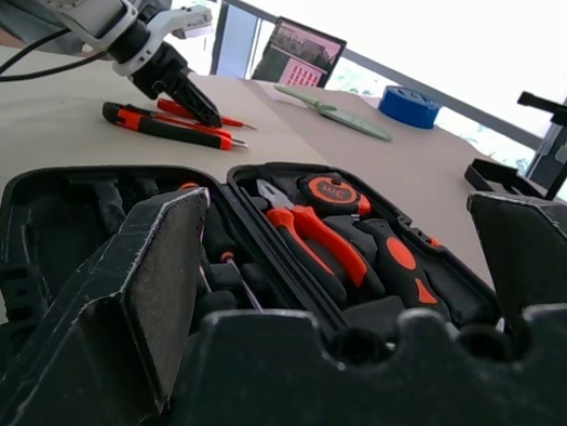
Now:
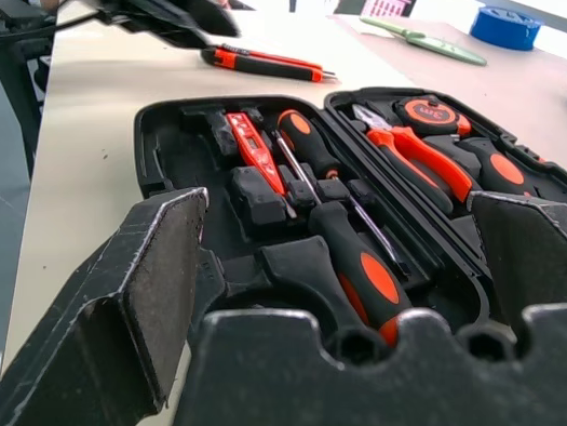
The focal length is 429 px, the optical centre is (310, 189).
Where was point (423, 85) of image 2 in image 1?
[329, 161]
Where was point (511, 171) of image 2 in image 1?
[405, 255]
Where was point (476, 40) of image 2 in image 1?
[384, 115]
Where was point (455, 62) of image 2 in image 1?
[362, 136]
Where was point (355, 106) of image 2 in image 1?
[259, 181]
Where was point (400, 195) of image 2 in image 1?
[293, 282]
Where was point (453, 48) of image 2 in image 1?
[361, 122]
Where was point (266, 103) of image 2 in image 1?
[164, 174]
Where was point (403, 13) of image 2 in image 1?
[319, 83]
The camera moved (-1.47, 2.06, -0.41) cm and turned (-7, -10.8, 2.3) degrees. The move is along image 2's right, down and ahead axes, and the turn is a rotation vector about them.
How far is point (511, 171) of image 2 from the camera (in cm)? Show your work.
Match in image 1: (405, 255)
Lens distortion: small
With the camera's turn undone = (405, 255) rotated by (7, 10.8, -2.3) degrees = (495, 199)
Disparity in y = 199 - 171 = 28 px
Pixels from centre = 199 - 189 = 10 px
Depth = (focal length * move down - pixels from centre * move ahead) / disparity = (429 * 2.06 - 10 * (-0.41)) / 28 = (883.74 - (-4.1)) / 28 = 887.84 / 28 = 31.7 cm
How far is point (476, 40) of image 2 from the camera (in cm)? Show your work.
Match in image 1: (384, 115)
Lens distortion: small
With the camera's turn undone = (384, 115) rotated by (7, 10.8, -2.3) degrees = (470, 49)
Disparity in y = 49 - 40 = 9 px, too small to triangulate
Estimated depth: about 79.9 cm
